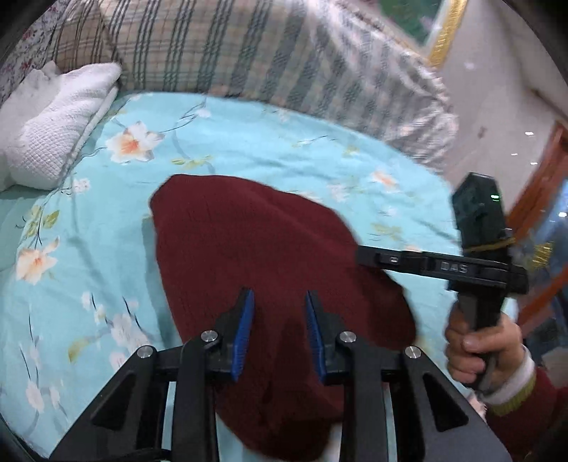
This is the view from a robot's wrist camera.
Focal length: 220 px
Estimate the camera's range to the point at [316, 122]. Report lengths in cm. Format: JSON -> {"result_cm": 50.2}
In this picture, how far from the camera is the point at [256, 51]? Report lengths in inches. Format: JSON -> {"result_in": 13.5}
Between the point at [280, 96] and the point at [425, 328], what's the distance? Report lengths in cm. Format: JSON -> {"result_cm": 55.8}
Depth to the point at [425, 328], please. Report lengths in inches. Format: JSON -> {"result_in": 9.9}
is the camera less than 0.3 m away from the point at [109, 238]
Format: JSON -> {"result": true}
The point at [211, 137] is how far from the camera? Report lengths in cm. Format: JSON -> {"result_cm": 35.3}
